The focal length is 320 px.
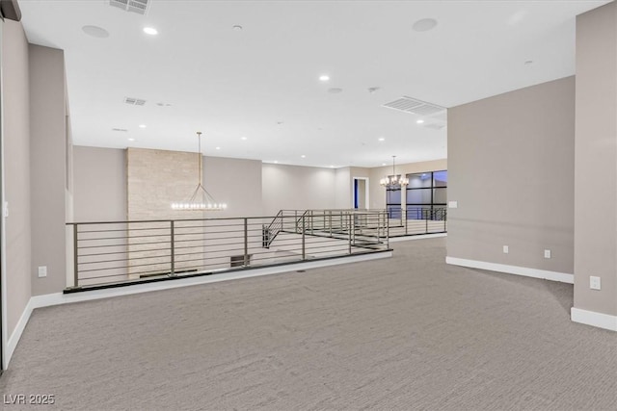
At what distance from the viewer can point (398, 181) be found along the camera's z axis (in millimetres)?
11938

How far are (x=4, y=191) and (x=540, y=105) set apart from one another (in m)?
6.09

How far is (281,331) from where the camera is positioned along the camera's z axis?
277 cm

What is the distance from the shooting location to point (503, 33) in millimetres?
3209

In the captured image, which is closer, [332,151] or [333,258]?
[333,258]

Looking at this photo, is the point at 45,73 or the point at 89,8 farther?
the point at 45,73

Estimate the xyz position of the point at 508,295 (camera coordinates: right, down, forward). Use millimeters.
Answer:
(2430, 1089, 3859)

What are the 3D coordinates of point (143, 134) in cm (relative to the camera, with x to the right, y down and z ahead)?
(-392, -169, 754)

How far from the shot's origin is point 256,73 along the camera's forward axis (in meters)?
4.16

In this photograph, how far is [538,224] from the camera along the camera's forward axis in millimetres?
4605

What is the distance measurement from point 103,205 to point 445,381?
9.86 m

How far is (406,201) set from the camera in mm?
13188

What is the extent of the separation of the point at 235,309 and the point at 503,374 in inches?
95.3

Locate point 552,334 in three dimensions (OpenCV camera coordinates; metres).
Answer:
(2.09, 1.10, 2.71)

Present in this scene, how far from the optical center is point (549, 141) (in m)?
4.48

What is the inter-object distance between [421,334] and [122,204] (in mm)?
9318

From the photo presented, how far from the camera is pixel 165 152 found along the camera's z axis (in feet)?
31.6

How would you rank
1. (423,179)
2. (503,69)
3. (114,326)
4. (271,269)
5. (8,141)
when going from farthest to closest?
(423,179)
(271,269)
(503,69)
(114,326)
(8,141)

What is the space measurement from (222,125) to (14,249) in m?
4.75

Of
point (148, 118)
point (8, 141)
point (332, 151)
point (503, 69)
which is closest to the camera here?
point (8, 141)

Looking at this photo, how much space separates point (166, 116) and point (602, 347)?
6821 millimetres

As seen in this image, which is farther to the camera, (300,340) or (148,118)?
(148,118)

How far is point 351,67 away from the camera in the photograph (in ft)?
13.1
